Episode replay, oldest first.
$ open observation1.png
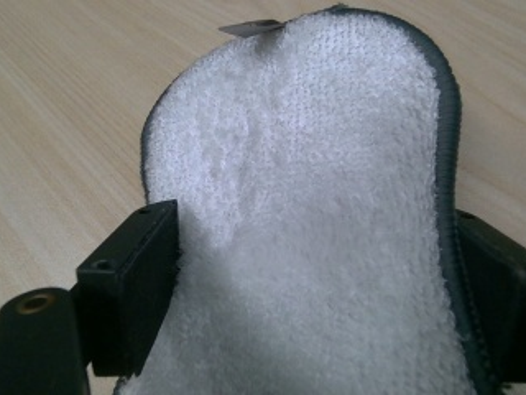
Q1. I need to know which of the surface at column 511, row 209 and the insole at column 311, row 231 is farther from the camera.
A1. The surface at column 511, row 209.

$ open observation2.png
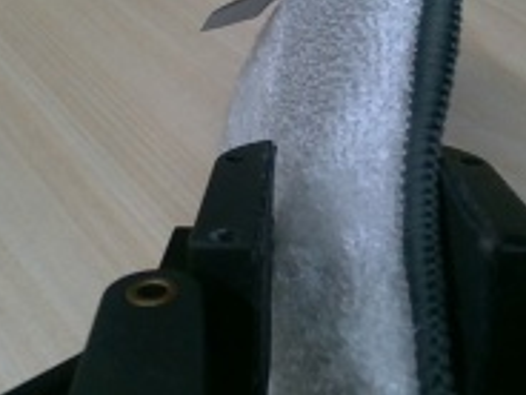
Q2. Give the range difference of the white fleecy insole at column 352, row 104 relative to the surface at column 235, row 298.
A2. Roughly 2.4 cm.

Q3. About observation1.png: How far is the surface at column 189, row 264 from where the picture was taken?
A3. Roughly 9.0 cm.

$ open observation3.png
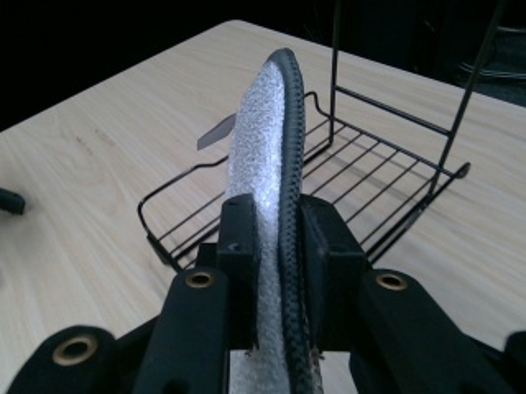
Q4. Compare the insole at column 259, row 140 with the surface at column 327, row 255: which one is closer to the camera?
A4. The surface at column 327, row 255.

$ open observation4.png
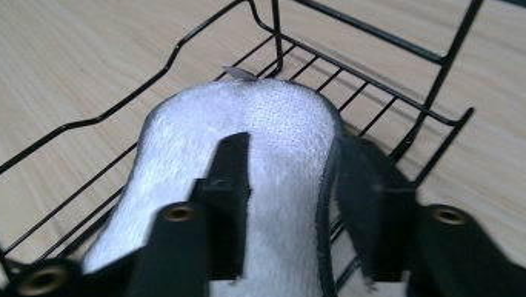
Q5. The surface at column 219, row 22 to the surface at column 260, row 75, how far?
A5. Roughly 7.8 cm.

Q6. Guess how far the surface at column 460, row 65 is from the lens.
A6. Roughly 22.5 cm.

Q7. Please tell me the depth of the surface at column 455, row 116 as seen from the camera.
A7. Roughly 20.5 cm.

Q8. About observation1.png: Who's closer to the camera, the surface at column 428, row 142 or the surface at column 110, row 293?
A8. The surface at column 110, row 293.

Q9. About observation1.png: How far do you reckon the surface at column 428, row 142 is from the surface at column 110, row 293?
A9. Roughly 7.5 cm.

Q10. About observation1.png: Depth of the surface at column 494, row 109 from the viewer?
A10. Roughly 12.2 cm.

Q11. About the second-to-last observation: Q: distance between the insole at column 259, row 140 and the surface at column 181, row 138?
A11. Roughly 28.2 cm.

